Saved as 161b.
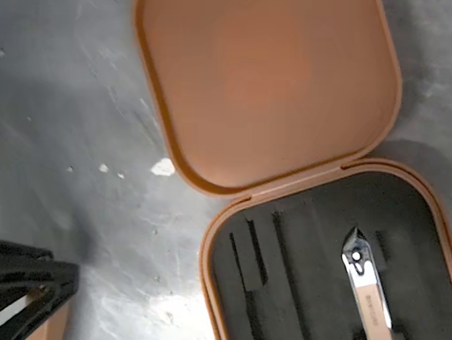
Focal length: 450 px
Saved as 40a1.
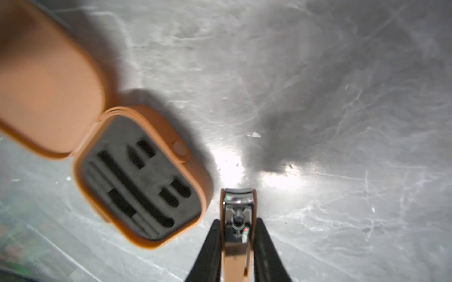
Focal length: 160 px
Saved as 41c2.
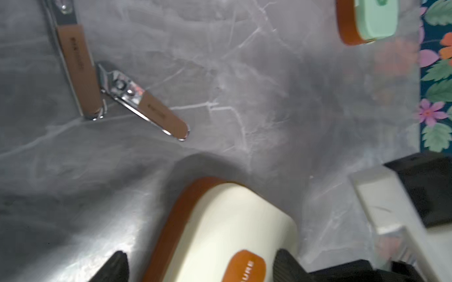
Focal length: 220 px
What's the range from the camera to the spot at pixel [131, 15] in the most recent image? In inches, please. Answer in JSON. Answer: {"estimate_in": 4.5}
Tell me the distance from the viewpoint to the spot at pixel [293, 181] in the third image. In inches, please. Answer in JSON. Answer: {"estimate_in": 8.7}
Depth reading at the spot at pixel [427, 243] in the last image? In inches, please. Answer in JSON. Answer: {"estimate_in": 4.7}
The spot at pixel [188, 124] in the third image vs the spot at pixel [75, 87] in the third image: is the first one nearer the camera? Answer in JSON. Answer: {"estimate": false}
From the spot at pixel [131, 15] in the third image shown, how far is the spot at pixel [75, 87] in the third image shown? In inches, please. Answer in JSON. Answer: {"estimate_in": 1.9}
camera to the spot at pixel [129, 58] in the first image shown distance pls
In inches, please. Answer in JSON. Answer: {"estimate_in": 9.3}
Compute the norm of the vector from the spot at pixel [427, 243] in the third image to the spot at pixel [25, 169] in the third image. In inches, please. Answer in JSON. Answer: {"estimate_in": 7.5}
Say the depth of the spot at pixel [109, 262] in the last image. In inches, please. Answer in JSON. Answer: {"estimate_in": 3.2}
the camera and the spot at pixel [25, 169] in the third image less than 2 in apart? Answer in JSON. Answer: {"estimate": false}
